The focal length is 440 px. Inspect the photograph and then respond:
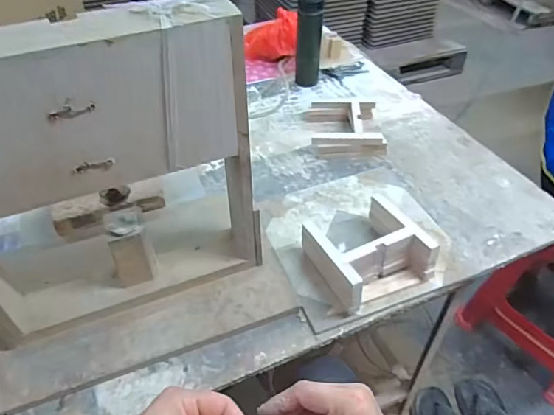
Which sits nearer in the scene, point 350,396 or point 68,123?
point 350,396

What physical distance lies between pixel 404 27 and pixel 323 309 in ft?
6.974

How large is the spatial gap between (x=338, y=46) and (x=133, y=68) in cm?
90.4

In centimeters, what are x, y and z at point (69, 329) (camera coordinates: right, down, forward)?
(-31.8, 18.6, 65.9)

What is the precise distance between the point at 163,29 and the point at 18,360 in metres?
0.518

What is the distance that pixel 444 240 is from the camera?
2.587 ft

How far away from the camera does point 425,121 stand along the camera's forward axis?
104.3cm

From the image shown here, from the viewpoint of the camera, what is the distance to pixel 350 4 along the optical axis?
2255 millimetres

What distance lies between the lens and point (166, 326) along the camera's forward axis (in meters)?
0.676

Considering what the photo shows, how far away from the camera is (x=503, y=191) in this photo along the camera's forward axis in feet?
2.884

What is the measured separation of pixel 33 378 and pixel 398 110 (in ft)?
3.082

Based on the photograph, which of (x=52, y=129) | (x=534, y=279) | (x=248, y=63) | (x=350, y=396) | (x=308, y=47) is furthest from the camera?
(x=534, y=279)

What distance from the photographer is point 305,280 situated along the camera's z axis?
73.6 centimetres

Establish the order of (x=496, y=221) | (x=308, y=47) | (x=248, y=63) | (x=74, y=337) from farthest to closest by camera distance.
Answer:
(x=248, y=63), (x=308, y=47), (x=496, y=221), (x=74, y=337)

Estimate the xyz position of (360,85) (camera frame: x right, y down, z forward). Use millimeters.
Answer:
(219, -323, 1177)

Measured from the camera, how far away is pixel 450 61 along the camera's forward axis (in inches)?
91.64

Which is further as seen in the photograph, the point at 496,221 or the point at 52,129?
the point at 496,221

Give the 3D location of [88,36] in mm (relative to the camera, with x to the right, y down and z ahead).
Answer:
(-182, -166, 421)

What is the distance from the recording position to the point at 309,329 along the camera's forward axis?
26.97 inches

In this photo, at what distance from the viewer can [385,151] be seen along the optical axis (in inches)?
38.30

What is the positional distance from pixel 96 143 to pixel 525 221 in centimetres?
74.9

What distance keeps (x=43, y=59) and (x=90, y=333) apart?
422 millimetres

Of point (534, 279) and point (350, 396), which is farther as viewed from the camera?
point (534, 279)
